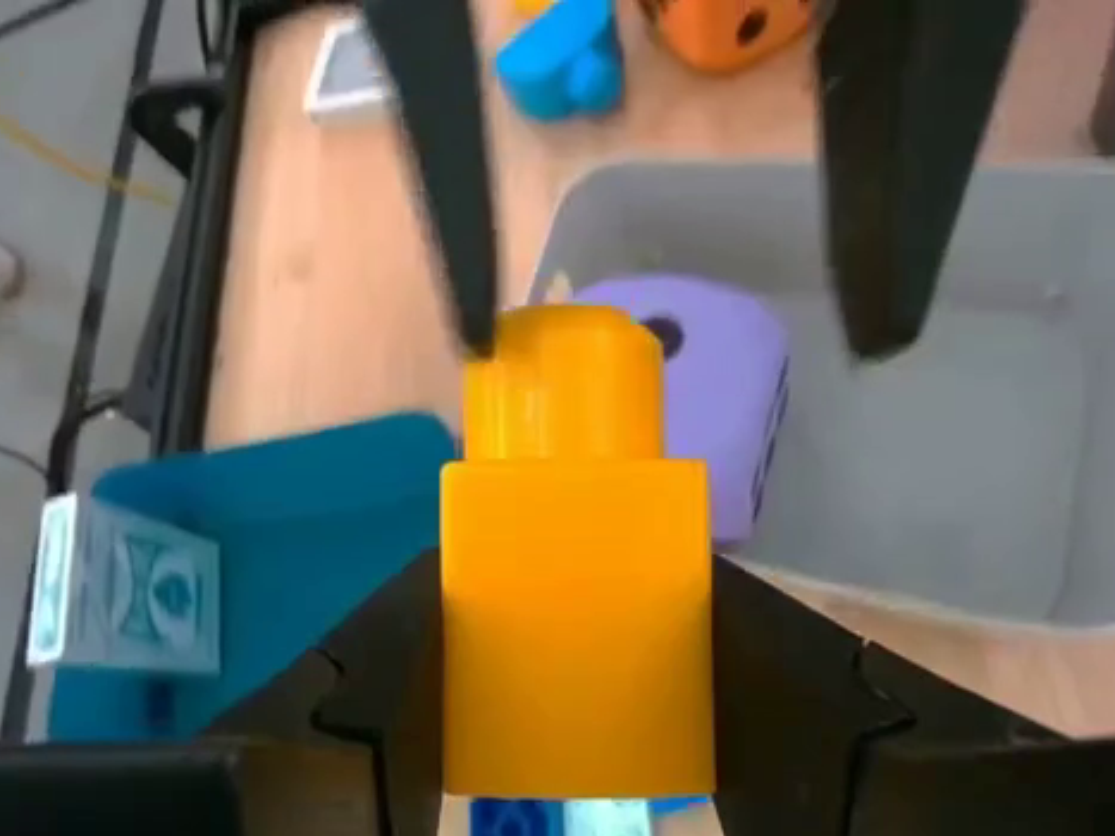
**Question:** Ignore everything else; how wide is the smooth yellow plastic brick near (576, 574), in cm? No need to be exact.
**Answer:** 3 cm.

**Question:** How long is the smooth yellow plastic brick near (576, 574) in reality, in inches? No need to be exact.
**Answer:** 2 in.

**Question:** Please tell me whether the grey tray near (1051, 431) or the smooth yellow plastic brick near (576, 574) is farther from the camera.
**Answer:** The grey tray.

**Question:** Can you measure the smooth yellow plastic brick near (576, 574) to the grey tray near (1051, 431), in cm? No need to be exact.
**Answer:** 27 cm.

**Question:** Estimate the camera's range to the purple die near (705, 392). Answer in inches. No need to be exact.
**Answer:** 10 in.

